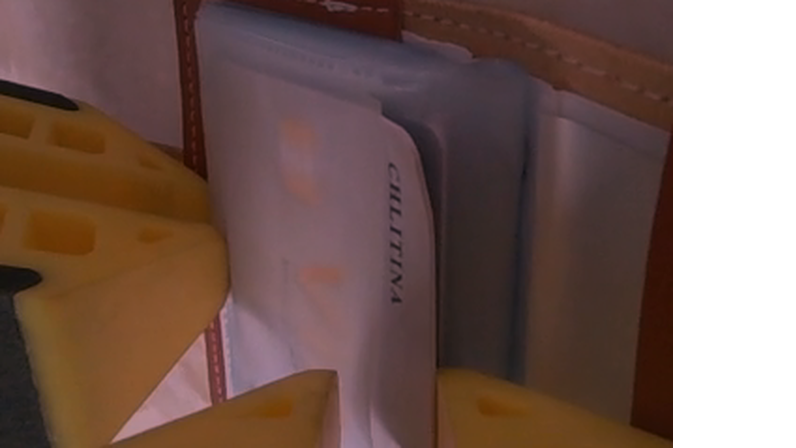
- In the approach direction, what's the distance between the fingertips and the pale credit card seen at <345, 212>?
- 1.1 cm
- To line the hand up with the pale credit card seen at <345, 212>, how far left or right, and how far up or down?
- 0.5 cm left, 2.2 cm up
